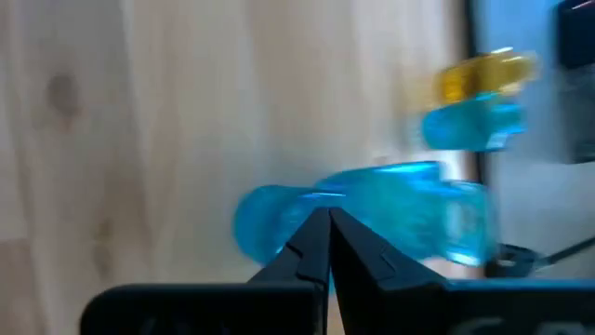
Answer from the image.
Would a 5 in slot accommodate the blue vase located at (471, 126) widthwise? Return a boolean.
true

what depth is the blue vase located at (471, 126) at
Give it in inches. Leave out the unit.
13.2

